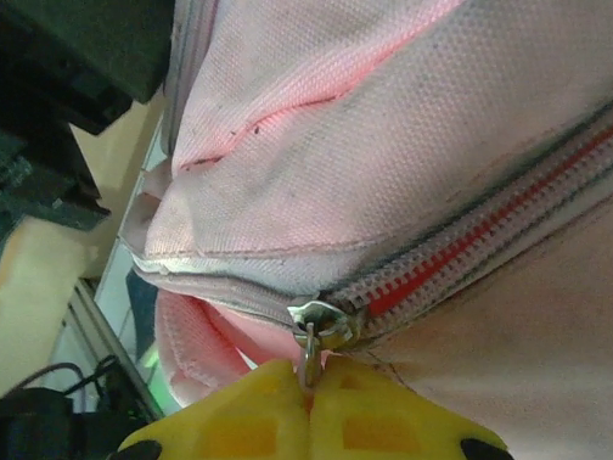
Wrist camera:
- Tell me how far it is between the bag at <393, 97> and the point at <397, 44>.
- Straight line: 8mm.
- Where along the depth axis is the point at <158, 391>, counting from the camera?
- The camera is 501mm from the point at <158, 391>.
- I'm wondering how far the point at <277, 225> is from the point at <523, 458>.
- Best guess: 93mm.
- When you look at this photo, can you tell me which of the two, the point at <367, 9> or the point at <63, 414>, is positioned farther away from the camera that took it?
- I'd go with the point at <63, 414>.
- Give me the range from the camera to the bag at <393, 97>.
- Approximately 74mm.
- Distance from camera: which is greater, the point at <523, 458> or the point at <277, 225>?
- Looks like the point at <523, 458>.
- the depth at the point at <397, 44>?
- About 72mm from the camera.
